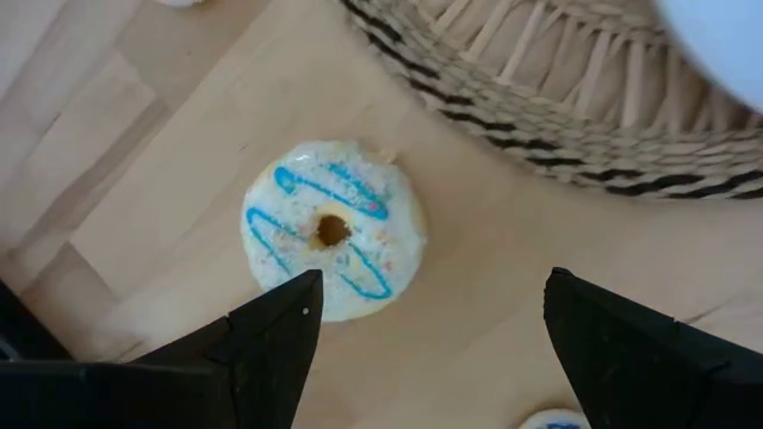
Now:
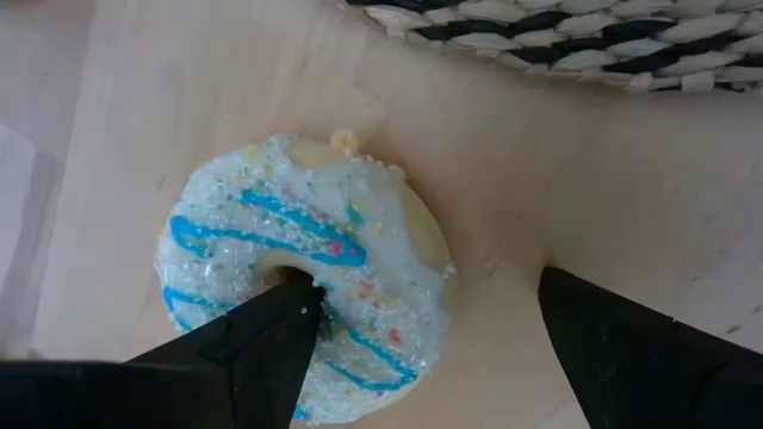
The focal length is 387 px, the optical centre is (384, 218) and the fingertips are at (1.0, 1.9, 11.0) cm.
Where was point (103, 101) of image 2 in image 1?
[225, 83]
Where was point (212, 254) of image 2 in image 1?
[296, 194]
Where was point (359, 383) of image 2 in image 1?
[357, 290]
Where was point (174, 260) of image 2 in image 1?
[269, 191]
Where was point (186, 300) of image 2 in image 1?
[264, 218]
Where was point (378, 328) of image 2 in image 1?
[380, 258]
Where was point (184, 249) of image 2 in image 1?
[278, 186]
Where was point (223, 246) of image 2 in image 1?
[305, 191]
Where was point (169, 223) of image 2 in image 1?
[274, 169]
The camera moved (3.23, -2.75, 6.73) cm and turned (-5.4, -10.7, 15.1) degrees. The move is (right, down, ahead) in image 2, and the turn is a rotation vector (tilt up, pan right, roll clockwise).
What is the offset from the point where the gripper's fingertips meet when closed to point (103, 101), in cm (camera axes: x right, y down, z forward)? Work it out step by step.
In image 1: (225, 83)
Lens distortion: small
Without the rotation = (225, 83) rotated by (5.4, 10.7, -15.1) degrees = (267, 87)
Parallax in x = 267 − 103 = 164 px
Pixels from centre = 267 − 384 = -117 px
Depth = (focal length × move right − pixels from centre × move ahead) ÷ parallax = (387 × 3.23 − (-117) × 6.73) ÷ 164 = (1250.01 − (-787.41)) ÷ 164 = 2037.42 ÷ 164 = 12.4 cm
Right of the camera ≈ -9.2 cm
Down from the camera ≈ -3.8 cm
From the fingertips = (right, down, depth) − fingertips = (-9.2, -3.8, 12.4) − (1.0, 1.9, 11.0) = (-10.2, -5.7, 1.4) cm
Is that point where the fingertips would close? no
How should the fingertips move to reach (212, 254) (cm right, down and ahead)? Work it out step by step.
In image 1: (296, 194)
Lens distortion: small
Without the rotation = (296, 194) rotated by (5.4, 10.7, -15.1) degrees = (361, 173)
Parallax in x = 361 − 212 = 149 px
Pixels from centre = 361 − 384 = -23 px
Depth = (focal length × move right − pixels from centre × move ahead) ÷ parallax = (387 × 3.23 − (-23) × 6.73) ÷ 149 = (1250.01 − (-154.79)) ÷ 149 = 1404.8 ÷ 149 = 9.4 cm
Right of the camera = (x − centre x) × depth ÷ focal length = (212 − 384) × 9.4 ÷ 387 = -4.2 cm
Down from the camera = (y − centre y) × depth ÷ focal length = (254 − 218) × 9.4 ÷ 387 = 0.9 cm
From the fingertips = (right, down, depth) − fingertips = (-4.2, 0.9, 9.4) − (1.0, 1.9, 11.0) = (-5.2, -1.0, -1.6) cm
Is that point where the fingertips would close? no
